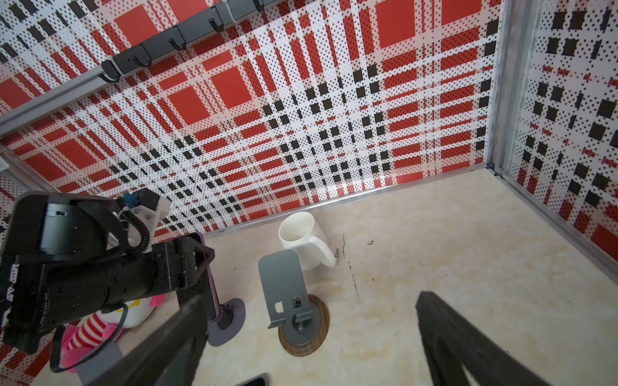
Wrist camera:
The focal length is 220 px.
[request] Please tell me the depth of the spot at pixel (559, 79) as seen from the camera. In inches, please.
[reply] 14.2 in
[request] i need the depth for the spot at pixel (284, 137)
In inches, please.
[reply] 22.1 in
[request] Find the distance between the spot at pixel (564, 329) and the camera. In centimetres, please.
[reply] 27.0 cm
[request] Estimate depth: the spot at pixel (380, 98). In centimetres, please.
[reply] 49.6 cm
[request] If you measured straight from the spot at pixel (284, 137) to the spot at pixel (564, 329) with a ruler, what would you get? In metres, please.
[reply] 0.564 m
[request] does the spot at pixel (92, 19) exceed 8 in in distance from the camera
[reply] yes
